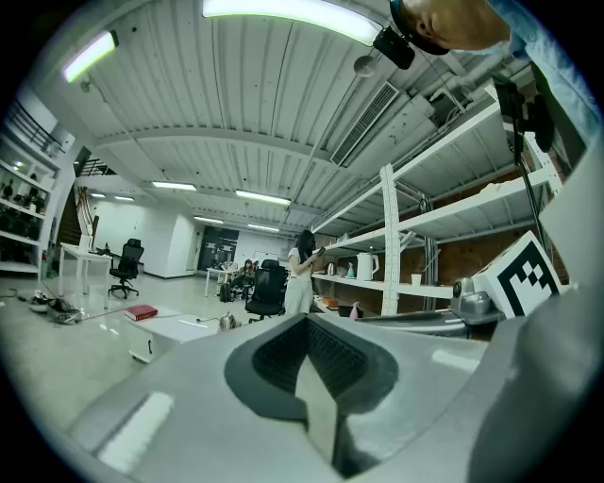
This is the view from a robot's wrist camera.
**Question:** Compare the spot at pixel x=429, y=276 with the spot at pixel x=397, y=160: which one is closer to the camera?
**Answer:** spot at pixel x=429, y=276

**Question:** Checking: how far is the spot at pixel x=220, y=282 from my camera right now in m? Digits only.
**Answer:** 4.04

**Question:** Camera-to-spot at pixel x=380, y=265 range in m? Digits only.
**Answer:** 1.73

